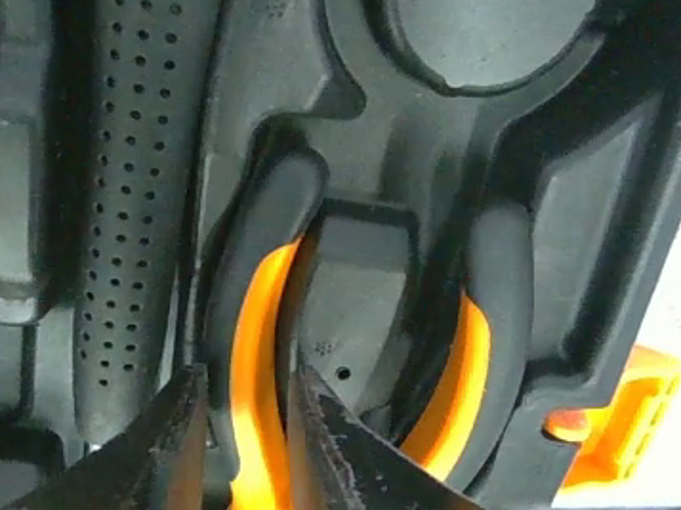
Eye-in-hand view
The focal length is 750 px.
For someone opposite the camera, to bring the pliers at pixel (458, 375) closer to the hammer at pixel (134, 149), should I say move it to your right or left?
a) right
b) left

a

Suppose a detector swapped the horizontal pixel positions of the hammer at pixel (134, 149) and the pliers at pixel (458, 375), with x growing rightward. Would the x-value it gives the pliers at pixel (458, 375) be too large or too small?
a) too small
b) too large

a

